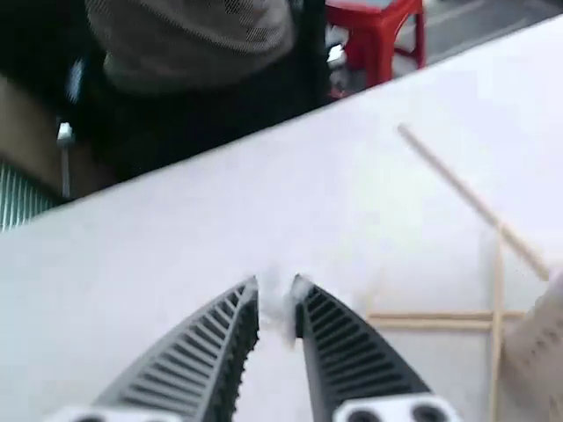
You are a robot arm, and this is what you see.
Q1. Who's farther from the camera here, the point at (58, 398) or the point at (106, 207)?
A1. The point at (106, 207)

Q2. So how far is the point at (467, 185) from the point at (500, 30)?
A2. 70.8 inches

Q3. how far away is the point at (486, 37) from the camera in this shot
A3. 68.6 inches

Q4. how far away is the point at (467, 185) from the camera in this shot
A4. 13.9 inches

